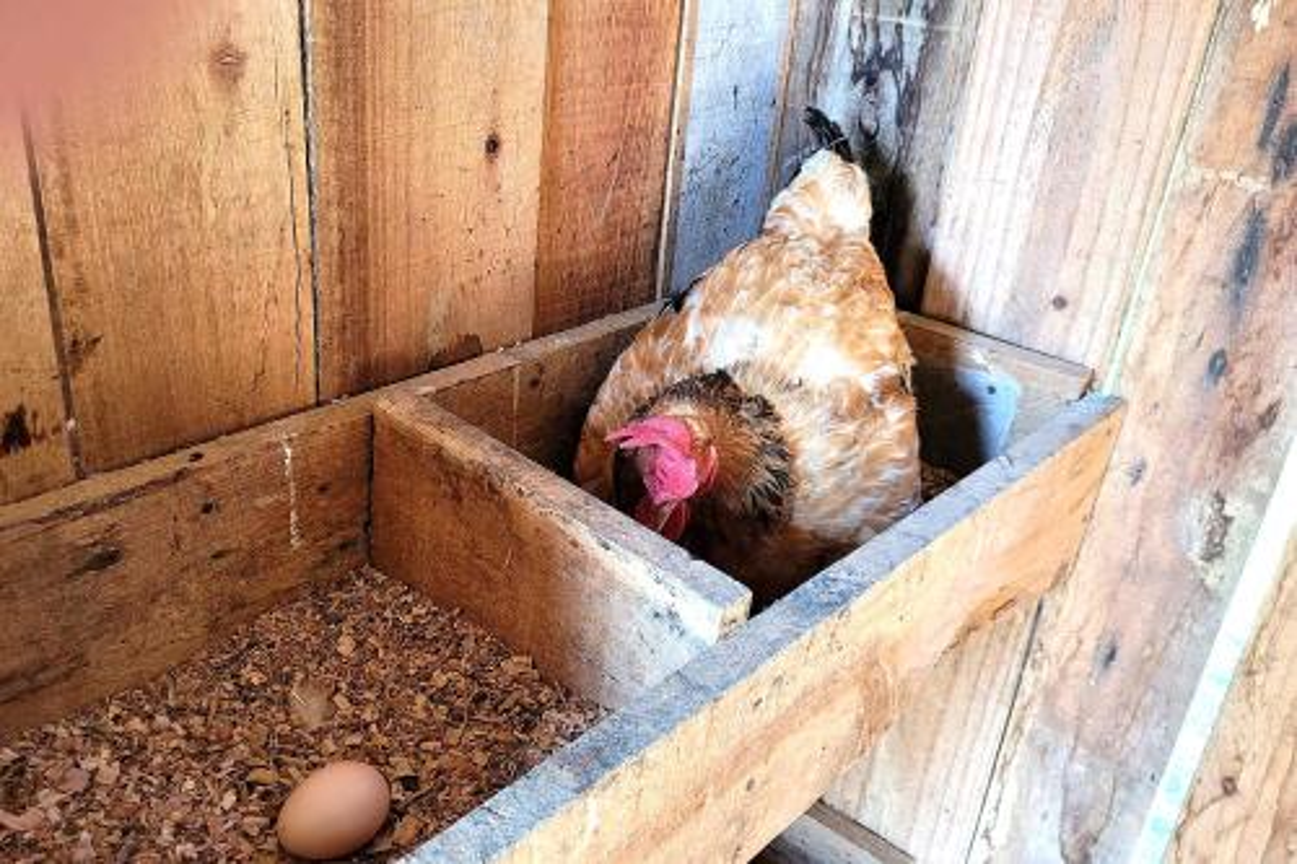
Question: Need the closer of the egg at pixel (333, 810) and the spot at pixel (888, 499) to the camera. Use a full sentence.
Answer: Of the egg at pixel (333, 810) and the spot at pixel (888, 499), the one in front from the camera's view is the egg at pixel (333, 810).

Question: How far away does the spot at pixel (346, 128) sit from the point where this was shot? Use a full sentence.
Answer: From where the picture was taken, the spot at pixel (346, 128) is about 919mm away.

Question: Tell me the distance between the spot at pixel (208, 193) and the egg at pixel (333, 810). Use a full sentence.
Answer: A string stretched from the spot at pixel (208, 193) to the egg at pixel (333, 810) would measure 328mm.

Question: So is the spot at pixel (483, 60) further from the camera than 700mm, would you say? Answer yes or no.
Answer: Yes

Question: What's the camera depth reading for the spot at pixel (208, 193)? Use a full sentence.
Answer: The range from the camera to the spot at pixel (208, 193) is 878mm.

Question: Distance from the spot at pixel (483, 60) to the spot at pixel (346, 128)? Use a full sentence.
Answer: The segment joining the spot at pixel (346, 128) and the spot at pixel (483, 60) has a length of 100mm.

